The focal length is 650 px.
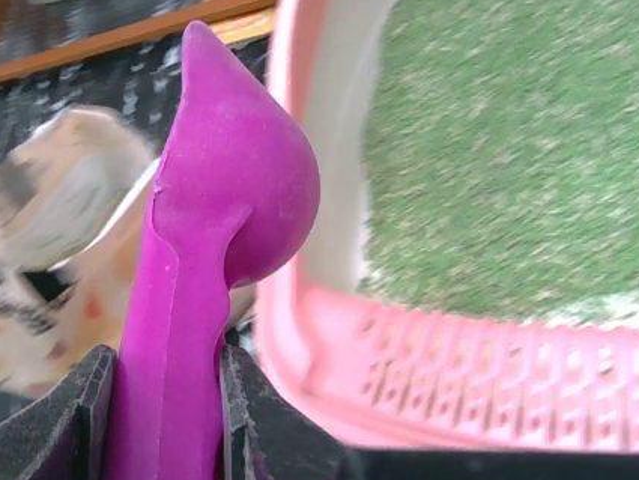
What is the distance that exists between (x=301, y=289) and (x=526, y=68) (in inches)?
8.11

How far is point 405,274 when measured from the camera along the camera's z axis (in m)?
0.44

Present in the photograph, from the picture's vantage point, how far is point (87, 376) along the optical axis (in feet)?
0.37

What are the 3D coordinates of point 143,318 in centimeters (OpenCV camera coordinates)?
(-3.8, 1.7, 13.8)

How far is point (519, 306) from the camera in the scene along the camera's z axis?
0.40 metres

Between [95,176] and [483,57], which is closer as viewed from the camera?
[95,176]

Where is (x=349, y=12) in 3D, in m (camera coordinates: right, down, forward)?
(0.018, -0.153, 0.462)

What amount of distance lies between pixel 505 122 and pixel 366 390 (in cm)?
20.1

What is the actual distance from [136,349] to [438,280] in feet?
1.02

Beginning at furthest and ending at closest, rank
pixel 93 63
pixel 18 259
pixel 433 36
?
pixel 93 63
pixel 433 36
pixel 18 259

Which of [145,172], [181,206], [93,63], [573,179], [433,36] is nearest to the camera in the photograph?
[181,206]

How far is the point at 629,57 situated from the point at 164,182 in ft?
1.11

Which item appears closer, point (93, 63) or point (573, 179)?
point (573, 179)

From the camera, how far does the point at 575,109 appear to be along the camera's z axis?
0.42 meters

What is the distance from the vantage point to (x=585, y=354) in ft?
0.99

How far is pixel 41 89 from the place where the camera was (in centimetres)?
70.9

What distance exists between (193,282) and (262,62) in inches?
17.45

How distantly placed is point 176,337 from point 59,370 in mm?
307

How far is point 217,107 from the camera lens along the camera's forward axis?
18.1 cm

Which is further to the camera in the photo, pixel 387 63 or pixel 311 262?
pixel 387 63

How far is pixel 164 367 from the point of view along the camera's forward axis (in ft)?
0.41

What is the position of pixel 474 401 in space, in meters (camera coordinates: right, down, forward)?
(0.069, 0.074, 0.309)

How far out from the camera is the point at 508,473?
3.6 cm
